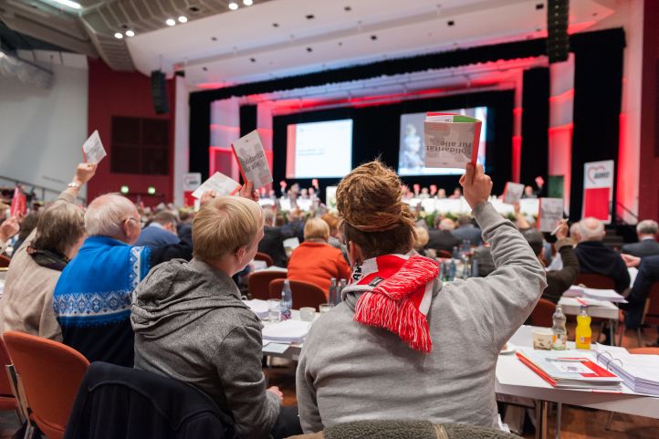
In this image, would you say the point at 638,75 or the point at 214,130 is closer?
the point at 638,75

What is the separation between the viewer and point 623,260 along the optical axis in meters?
4.47

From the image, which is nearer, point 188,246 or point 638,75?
point 188,246

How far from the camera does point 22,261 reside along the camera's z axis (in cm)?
212

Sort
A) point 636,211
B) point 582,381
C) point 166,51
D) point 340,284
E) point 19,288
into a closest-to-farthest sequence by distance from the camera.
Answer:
point 582,381 < point 19,288 < point 340,284 < point 636,211 < point 166,51

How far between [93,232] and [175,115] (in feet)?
44.4

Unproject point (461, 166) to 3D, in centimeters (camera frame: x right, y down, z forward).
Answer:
(36, -14, 129)

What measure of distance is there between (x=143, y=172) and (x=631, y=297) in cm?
1329

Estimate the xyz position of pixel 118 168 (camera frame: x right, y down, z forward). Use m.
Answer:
(-6.35, -1.54, 14.22)

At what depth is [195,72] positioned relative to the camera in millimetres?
13945

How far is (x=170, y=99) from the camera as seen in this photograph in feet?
47.7

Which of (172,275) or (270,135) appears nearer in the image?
(172,275)

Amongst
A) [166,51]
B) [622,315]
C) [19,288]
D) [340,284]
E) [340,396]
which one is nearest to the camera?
[340,396]

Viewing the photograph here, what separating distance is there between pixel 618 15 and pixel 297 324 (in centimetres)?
1046

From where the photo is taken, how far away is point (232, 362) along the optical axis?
4.33ft

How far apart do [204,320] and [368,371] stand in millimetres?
544

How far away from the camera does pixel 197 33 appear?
11.0 m

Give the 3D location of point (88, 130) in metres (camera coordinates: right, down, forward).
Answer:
(-7.20, -2.64, 14.10)

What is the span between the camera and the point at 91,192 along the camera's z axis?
14.1 metres

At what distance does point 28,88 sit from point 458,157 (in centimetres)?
1567

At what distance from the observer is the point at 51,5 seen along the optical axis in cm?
1007

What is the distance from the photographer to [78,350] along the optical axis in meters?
1.81

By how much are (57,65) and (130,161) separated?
11.2ft
